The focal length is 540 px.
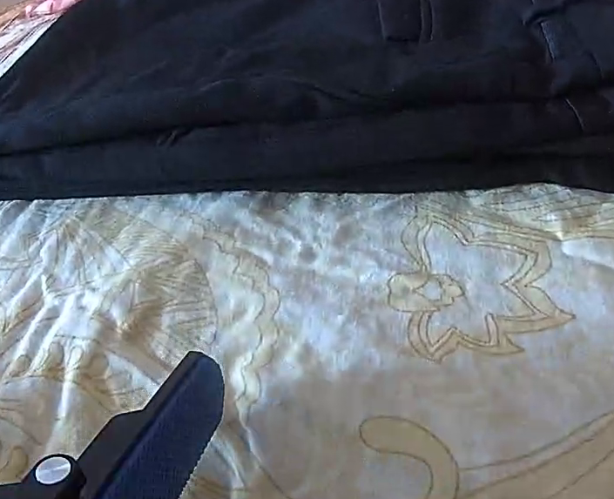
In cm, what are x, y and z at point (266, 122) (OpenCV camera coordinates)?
(-1.4, -4.2, 17.9)

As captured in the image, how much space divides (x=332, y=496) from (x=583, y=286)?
3.49 inches

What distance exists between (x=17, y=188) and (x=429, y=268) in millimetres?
177

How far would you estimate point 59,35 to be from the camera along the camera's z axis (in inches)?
11.34

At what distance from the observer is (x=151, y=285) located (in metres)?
0.161

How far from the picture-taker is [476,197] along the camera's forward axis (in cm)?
17.4

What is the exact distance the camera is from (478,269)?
14.9cm

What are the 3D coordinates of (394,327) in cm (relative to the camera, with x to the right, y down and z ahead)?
(2.2, 2.0, 13.7)

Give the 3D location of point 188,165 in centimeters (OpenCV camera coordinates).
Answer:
(-4.2, -2.8, 18.5)

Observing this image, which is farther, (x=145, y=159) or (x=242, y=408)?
(x=145, y=159)

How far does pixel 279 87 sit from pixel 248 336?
0.277 ft

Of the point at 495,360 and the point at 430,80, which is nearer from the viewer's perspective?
the point at 495,360

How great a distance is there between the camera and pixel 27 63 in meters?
0.272

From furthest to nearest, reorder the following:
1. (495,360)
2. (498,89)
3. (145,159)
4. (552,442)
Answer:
(145,159) → (498,89) → (495,360) → (552,442)

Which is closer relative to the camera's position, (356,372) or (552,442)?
(552,442)

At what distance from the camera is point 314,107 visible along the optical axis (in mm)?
173

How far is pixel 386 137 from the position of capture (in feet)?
0.553

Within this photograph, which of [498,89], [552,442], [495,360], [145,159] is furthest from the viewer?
[145,159]

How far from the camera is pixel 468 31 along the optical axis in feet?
0.693

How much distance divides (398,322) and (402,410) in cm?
2.7

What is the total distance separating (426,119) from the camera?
166 mm

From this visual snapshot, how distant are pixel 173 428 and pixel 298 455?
31mm

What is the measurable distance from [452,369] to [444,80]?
0.094 m
